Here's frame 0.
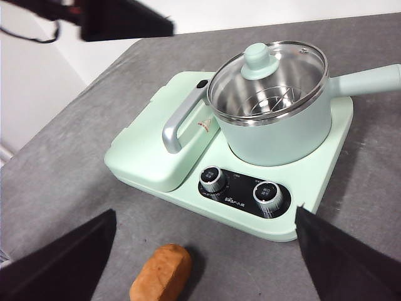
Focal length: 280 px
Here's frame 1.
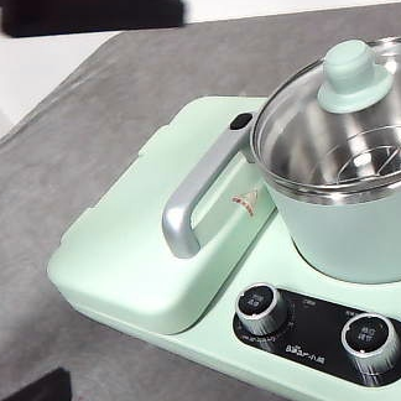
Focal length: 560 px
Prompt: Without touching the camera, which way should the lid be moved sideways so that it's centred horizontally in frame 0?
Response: Left.

